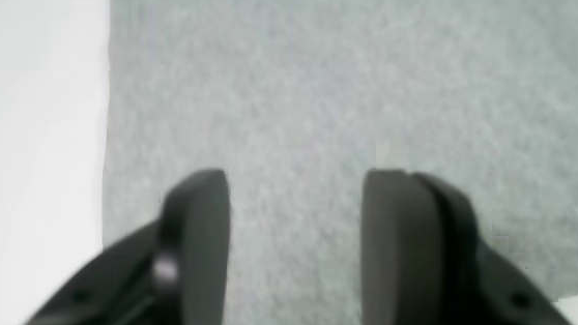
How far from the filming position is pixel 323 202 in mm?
283

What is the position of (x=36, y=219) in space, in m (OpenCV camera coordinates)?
(-0.135, 0.032, 0.304)

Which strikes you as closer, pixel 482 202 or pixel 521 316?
pixel 521 316

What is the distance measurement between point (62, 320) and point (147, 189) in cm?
23.0

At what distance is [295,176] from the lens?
0.295 meters

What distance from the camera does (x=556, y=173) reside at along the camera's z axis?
10.80 inches

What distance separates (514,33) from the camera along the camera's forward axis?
334 millimetres

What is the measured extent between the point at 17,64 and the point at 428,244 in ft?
1.187

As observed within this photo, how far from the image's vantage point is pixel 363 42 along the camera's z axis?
34.7 centimetres

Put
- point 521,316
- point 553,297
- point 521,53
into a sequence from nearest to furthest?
point 521,316 → point 553,297 → point 521,53

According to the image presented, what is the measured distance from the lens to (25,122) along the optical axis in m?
0.350

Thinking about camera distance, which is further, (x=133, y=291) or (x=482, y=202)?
(x=482, y=202)

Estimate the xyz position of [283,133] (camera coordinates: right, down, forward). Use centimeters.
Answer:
(-0.3, -1.5, 31.4)

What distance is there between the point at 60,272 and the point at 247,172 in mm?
107

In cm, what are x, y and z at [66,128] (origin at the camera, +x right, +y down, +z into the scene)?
(-13.0, -1.8, 34.1)

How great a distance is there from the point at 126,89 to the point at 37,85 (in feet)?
0.203

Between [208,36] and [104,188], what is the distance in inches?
4.77

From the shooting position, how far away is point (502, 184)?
275 millimetres

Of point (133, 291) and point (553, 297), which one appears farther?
point (553, 297)

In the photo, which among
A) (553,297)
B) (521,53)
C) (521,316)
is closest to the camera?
(521,316)

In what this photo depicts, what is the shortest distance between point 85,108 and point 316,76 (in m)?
0.139

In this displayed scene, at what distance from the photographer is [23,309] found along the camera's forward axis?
10.69 inches

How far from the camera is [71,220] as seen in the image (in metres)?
0.300
